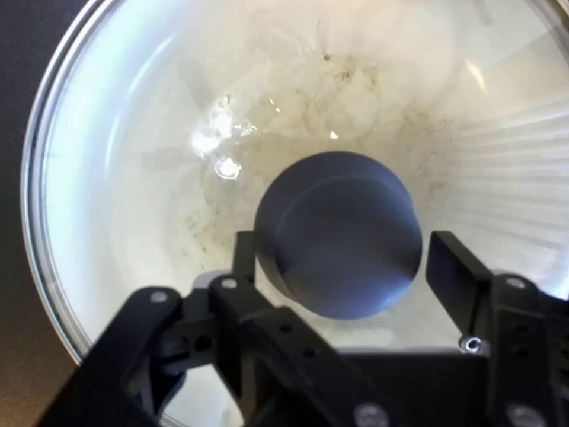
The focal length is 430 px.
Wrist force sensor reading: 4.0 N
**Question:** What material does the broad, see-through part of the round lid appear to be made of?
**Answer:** Clear glass

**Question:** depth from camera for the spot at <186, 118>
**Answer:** About 0.241 metres.

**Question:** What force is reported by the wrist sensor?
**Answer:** 4.0 N

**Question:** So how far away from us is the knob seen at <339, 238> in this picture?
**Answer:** About 0.161 metres.

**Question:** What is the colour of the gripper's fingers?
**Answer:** Black

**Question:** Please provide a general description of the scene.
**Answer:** The photo looks down on a round, transparent lid with a shiny rim and a dark, rounded knob at its centre. The black fingers of a gripper are positioned on either side of the knob, and some brownish marks and bright reflections are visible on or through the lid. A dark surface can be seen beyond the rim.

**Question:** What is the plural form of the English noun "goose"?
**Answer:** Geese

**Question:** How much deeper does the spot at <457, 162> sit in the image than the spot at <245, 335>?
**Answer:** About 0.157 metres.

